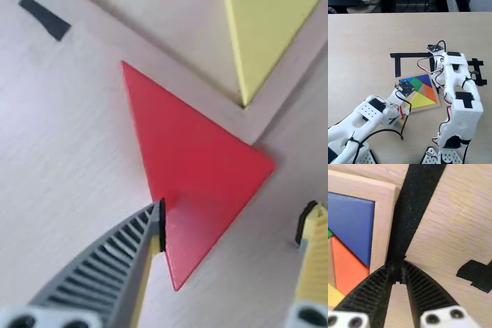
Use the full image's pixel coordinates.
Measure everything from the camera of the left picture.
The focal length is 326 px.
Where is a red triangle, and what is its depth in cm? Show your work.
Position in the image: (189, 166)
Opposite edges: (146, 176), (263, 148)
Size in the image = √((263 - 146)² + (176 - 148)²) = 120 px
Physical size ≈ 4.7 cm
Distance from the camera = focal length × physical size / size in the image = 326 × 4.7 / 120 = 12.8 cm
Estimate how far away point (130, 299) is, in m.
0.084
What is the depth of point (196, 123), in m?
0.124
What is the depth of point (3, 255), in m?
0.146
